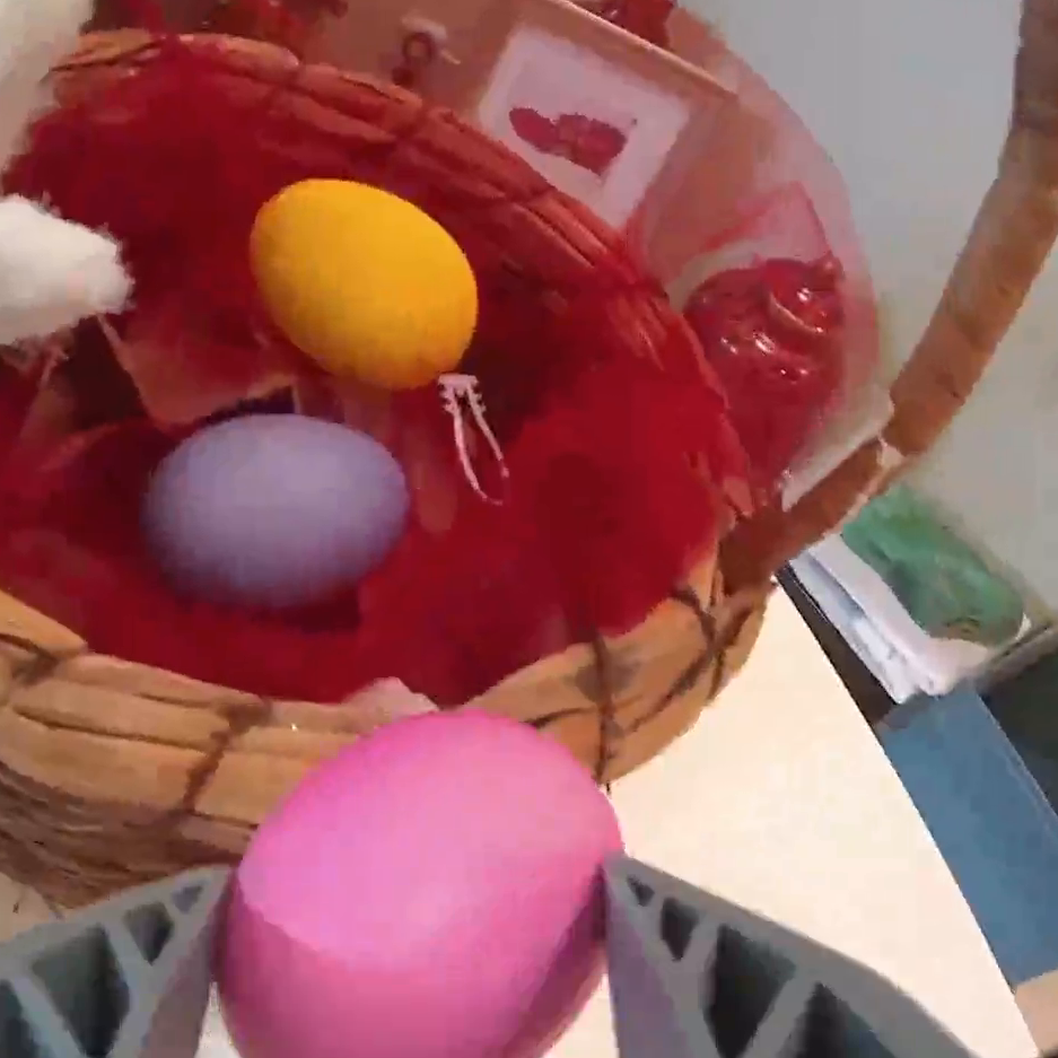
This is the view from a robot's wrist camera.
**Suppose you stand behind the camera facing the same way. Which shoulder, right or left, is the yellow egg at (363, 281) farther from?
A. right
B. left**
A

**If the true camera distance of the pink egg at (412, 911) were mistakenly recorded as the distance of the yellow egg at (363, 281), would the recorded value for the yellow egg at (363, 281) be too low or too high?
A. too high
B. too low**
B

